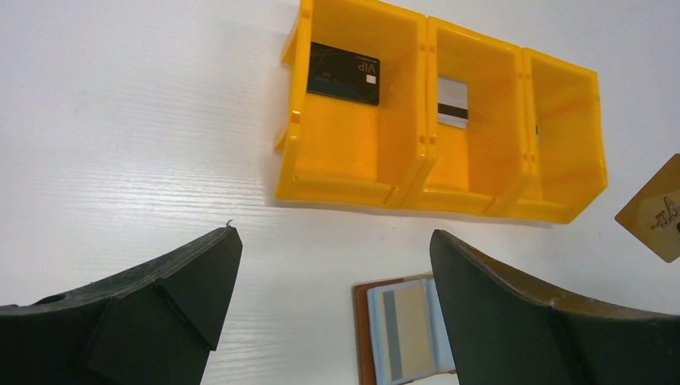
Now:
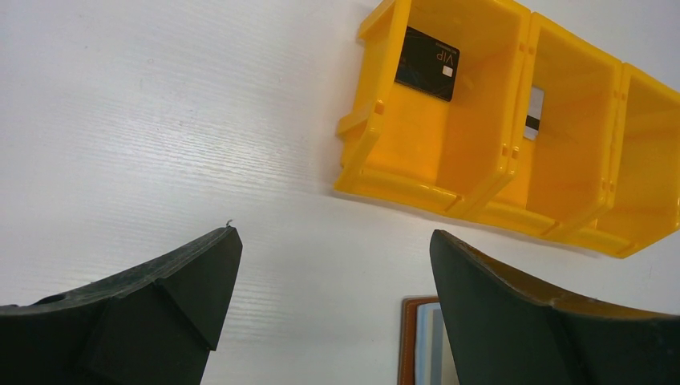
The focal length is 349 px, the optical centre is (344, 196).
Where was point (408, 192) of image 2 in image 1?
[344, 190]
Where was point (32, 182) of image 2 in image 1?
out of view
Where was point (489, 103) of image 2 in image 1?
[405, 100]
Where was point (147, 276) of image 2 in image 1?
on the gripper
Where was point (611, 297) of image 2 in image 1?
[569, 263]
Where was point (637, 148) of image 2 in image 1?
[561, 121]
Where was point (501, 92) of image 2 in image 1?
[412, 89]
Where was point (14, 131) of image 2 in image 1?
out of view
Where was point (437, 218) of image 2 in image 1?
[381, 212]
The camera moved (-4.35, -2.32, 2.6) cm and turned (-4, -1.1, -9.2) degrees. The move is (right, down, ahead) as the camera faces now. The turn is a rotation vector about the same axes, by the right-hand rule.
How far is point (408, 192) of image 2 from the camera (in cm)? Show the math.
Match in image 1: (344, 190)
Lens distortion: small
With the camera's turn undone = (344, 190) rotated by (4, 1.1, 9.2) degrees = (354, 166)
Disparity in x = 354 - 408 = -54 px
Pixels from centre = 354 - 344 = 10 px
Depth = (focal length * move right - pixels from centre * move ahead) / disparity = (349 * (-4.35) - 10 * 2.6) / (-54) = (-1518.15 - 26) / (-54) = -1544.15 / (-54) = 28.6 cm
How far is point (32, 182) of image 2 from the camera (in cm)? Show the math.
Match in image 1: out of view, so can't triangulate
Estimated depth ~ 22.5 cm
